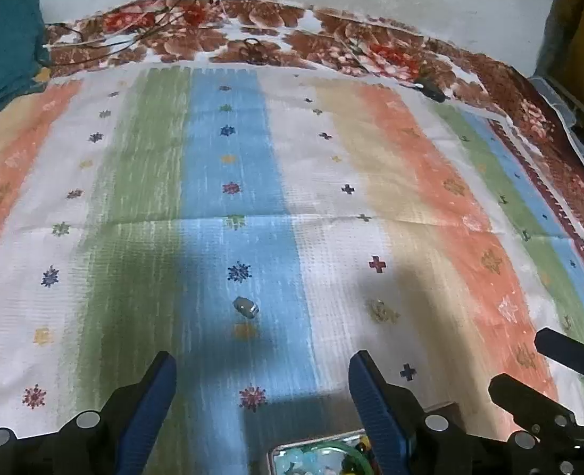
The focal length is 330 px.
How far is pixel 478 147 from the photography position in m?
0.596

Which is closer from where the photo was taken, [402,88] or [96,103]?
[96,103]

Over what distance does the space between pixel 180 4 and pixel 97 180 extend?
661 mm

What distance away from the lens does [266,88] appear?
1.762 ft

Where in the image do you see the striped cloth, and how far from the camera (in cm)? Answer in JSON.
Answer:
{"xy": [150, 181], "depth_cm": 35.2}

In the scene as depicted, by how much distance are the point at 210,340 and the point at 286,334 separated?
65mm

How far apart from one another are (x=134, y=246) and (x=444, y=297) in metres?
0.328

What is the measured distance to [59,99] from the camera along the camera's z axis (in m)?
0.438

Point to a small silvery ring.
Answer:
(246,306)

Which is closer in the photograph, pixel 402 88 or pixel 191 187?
pixel 191 187

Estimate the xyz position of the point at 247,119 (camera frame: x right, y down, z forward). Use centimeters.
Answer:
(-6.2, -17.6, 46.2)

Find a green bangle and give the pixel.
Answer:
(366, 463)

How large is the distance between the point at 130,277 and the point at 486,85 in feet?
3.475

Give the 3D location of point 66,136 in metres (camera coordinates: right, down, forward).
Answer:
(-0.322, -0.160, 0.379)

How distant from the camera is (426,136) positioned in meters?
0.554

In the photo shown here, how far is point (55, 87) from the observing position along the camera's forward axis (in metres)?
0.466

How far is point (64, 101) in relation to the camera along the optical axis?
1.428 feet

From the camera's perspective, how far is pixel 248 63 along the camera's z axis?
1.999ft

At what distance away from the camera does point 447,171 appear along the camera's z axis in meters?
0.492
